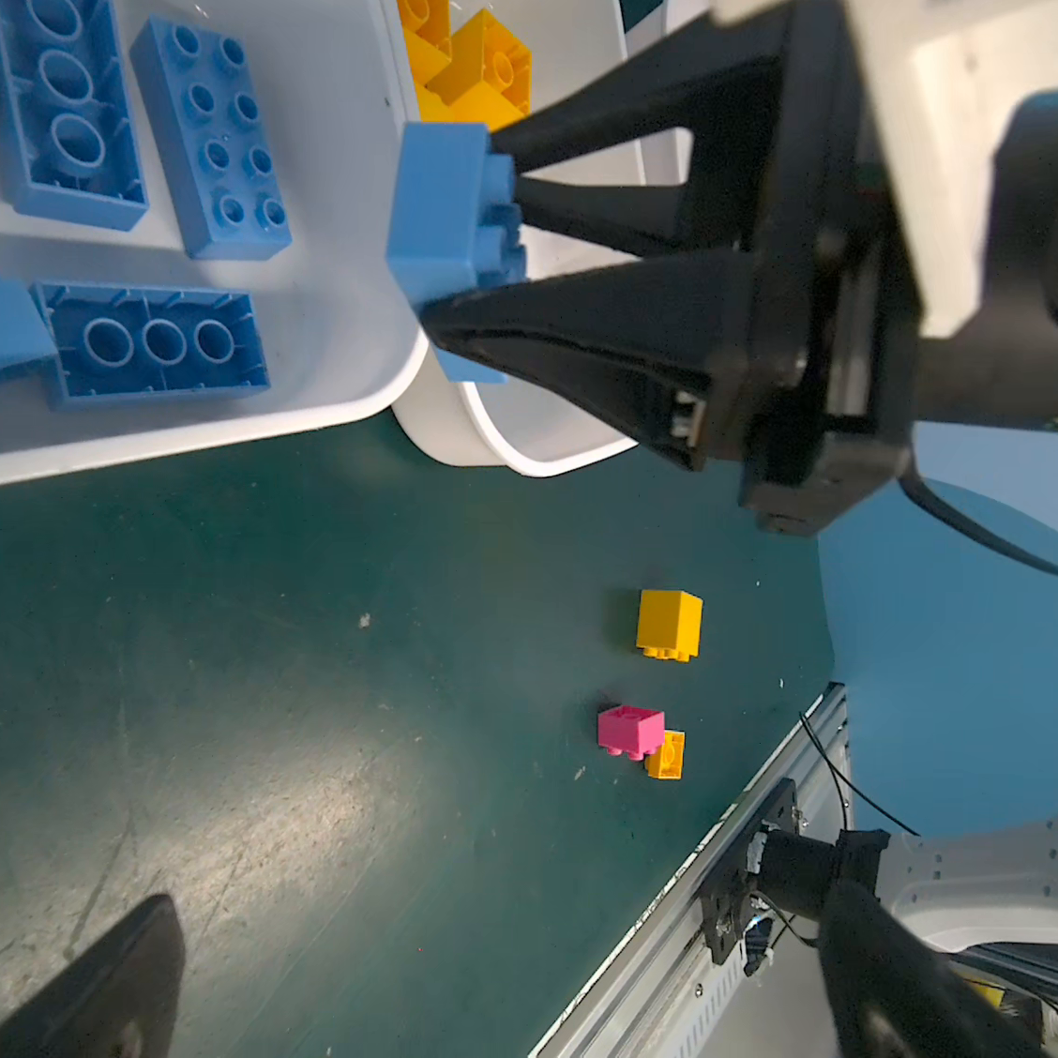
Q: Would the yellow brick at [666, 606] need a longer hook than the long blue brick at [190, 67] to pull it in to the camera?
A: yes
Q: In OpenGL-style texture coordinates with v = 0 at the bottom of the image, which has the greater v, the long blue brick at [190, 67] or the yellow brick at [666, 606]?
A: the long blue brick
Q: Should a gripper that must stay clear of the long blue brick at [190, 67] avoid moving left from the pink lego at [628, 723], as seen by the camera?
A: yes
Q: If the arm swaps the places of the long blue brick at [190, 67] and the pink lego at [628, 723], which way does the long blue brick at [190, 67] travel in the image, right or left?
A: right
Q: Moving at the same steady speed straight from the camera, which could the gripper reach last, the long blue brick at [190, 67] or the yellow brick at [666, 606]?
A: the yellow brick
